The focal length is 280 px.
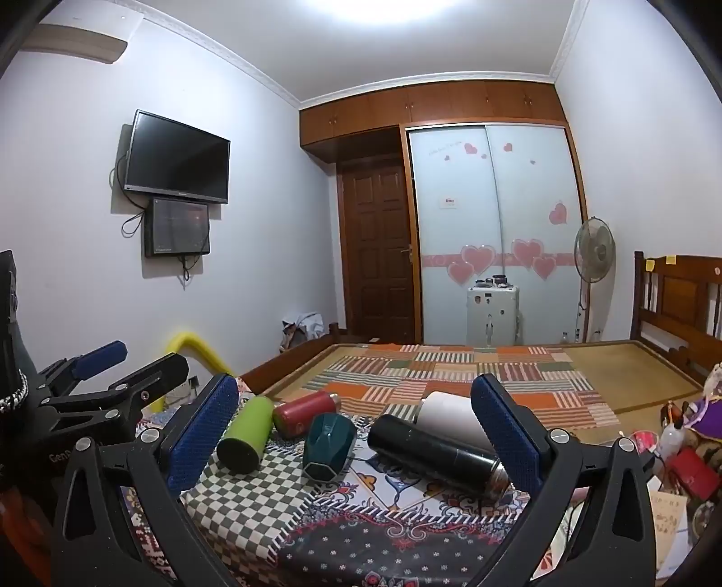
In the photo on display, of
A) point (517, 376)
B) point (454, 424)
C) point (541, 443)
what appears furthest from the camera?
point (517, 376)

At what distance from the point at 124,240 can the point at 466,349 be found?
178.0 centimetres

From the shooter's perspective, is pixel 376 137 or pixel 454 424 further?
pixel 376 137

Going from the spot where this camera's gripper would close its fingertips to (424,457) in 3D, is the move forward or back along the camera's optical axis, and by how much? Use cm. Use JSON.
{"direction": "forward", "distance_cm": 16.9}

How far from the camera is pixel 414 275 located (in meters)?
2.261

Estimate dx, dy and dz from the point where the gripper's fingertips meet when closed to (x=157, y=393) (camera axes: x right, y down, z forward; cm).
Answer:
(-10.2, 1.2, -1.7)

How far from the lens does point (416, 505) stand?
261 millimetres

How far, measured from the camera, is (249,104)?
1684 millimetres

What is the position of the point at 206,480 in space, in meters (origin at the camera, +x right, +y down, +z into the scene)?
(-0.209, 0.259, 0.298)

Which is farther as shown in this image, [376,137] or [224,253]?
[376,137]

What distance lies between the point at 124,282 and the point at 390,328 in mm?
2557

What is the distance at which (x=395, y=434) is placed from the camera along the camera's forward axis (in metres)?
0.341

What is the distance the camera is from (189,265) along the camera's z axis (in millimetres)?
1337

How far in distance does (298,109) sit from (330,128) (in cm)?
46.7

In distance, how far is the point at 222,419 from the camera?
95 mm

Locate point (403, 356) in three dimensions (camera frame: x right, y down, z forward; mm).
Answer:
(254, 281, 1366)

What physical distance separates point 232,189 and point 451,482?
1916 mm

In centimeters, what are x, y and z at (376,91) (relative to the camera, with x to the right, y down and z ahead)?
(21.8, -194.7, 207.8)

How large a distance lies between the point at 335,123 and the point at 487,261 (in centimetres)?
186.3

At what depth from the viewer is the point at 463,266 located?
2.124 meters

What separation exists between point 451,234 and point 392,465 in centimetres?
207.4

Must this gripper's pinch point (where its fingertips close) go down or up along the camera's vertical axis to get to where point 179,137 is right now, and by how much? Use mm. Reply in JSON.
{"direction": "up", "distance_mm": 904}

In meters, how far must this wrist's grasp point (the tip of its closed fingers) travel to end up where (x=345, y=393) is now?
0.935

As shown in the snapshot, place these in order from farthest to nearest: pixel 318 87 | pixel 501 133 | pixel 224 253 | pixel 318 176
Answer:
1. pixel 318 176
2. pixel 318 87
3. pixel 501 133
4. pixel 224 253

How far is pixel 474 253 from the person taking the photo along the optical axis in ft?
6.799

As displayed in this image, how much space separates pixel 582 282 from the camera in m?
1.510

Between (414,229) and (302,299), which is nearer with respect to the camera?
(414,229)
